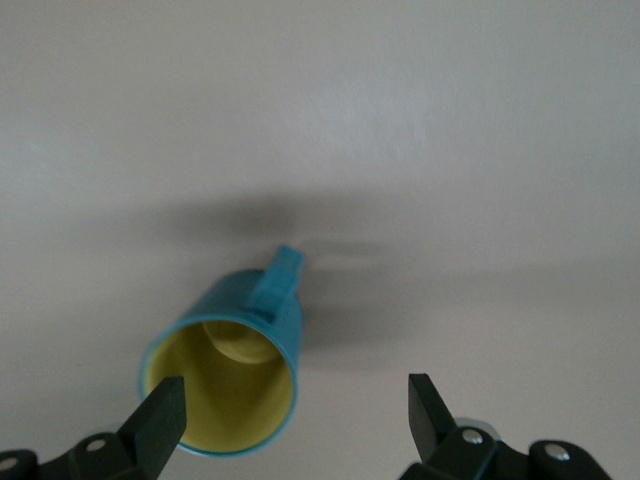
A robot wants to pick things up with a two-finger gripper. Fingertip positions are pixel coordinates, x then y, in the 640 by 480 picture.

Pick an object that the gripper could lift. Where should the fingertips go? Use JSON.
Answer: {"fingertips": [[186, 415], [313, 345]]}

